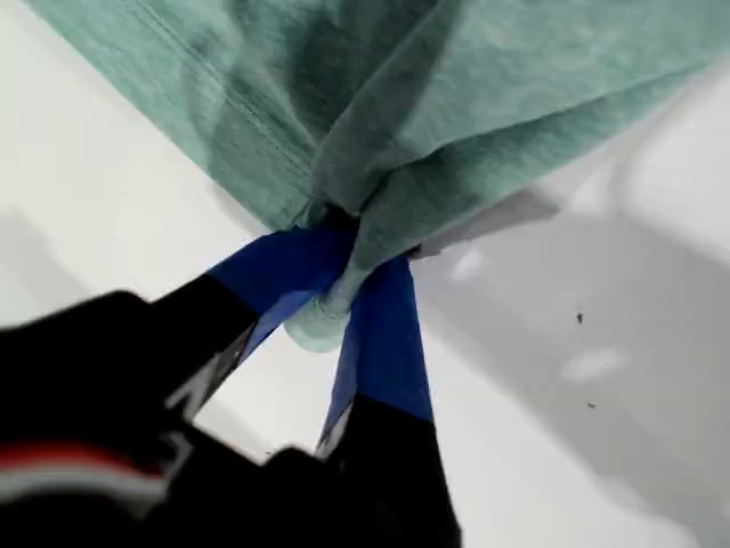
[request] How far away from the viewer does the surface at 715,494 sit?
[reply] 16 centimeters
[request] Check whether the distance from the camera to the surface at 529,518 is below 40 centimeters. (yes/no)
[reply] yes
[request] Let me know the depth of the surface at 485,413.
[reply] 17 centimeters
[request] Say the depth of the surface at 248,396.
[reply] 23 centimeters
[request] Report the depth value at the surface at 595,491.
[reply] 17 centimeters
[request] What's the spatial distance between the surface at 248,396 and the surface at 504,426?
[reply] 11 centimeters
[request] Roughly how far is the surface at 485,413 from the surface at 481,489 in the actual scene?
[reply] 4 centimeters
